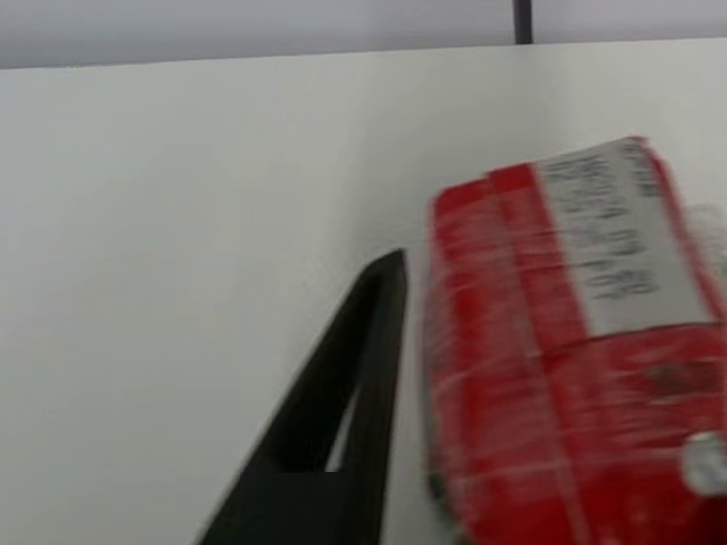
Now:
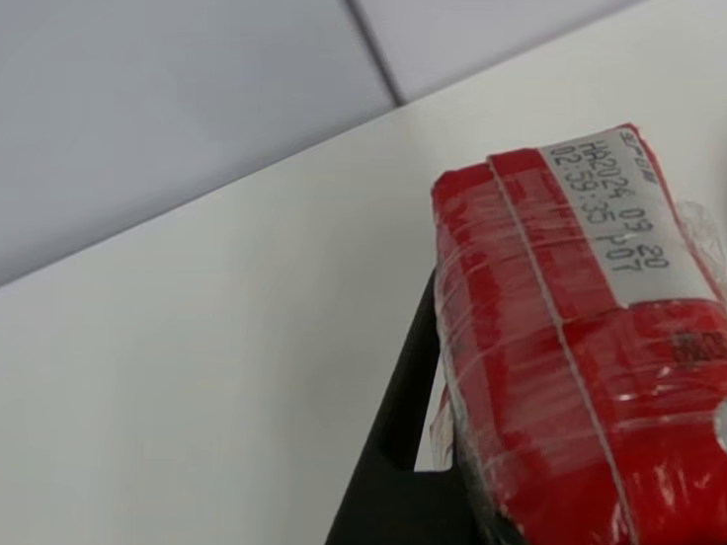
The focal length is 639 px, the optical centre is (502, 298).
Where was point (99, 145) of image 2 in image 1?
out of view
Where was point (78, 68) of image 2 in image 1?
out of view
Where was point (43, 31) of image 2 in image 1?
out of view
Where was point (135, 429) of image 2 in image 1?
out of view
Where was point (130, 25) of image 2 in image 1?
out of view
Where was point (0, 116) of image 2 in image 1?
out of view
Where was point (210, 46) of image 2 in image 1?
out of view
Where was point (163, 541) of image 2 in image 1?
out of view
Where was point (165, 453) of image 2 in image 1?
out of view
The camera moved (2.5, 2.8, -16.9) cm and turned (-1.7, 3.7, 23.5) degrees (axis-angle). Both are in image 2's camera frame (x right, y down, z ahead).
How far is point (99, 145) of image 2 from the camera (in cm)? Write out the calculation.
Match in image 1: out of view, so can't triangulate
Depth by eye: about 34.6 cm
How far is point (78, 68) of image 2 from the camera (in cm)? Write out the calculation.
Match in image 1: out of view, so can't triangulate
Depth by eye: about 30.9 cm
